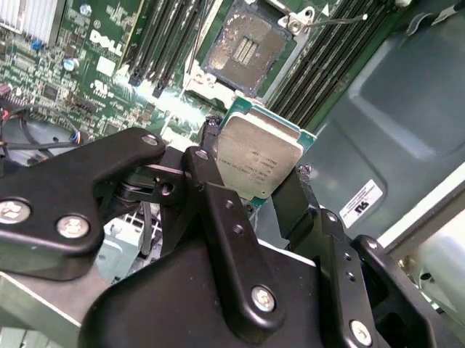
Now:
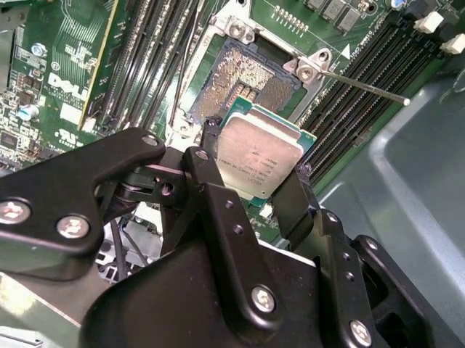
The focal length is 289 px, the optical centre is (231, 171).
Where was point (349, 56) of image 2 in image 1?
[328, 14]
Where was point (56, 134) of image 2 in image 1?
[91, 85]
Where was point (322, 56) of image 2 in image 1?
[307, 14]
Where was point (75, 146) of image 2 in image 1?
[107, 96]
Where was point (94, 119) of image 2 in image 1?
[127, 66]
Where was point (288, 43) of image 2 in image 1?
[281, 3]
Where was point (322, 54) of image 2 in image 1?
[307, 12]
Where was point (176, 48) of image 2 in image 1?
[195, 7]
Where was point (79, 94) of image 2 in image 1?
[114, 48]
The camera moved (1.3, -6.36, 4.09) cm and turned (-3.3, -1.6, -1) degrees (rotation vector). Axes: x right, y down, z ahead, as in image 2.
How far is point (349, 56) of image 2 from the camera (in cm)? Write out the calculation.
In image 1: (328, 14)
Lens distortion: small
With the camera's turn undone = (328, 14) rotated by (3.3, 1.6, 1) degrees = (344, -8)
Parallax in y = -8 - 56 = -64 px
Pixels from centre = -8 - 171 = -179 px
Depth = (focal length * move down - pixels from centre * move ahead) / parallax = (289 * (-6.36) - (-179) * 4.09) / (-64) = (-1838.04 - (-732.11)) / (-64) = -1105.93 / (-64) = 17.3 cm
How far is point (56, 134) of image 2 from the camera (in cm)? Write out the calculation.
In image 1: (91, 85)
Lens distortion: small
With the camera's turn undone = (91, 85) rotated by (3.3, 1.6, 1) degrees = (100, 65)
Parallax in y = 65 - 134 = -69 px
Pixels from centre = 65 - 171 = -106 px
Depth = (focal length * move down - pixels from centre * move ahead) / parallax = (289 * (-6.36) - (-106) * 4.09) / (-69) = (-1838.04 - (-433.54)) / (-69) = -1404.5 / (-69) = 20.4 cm
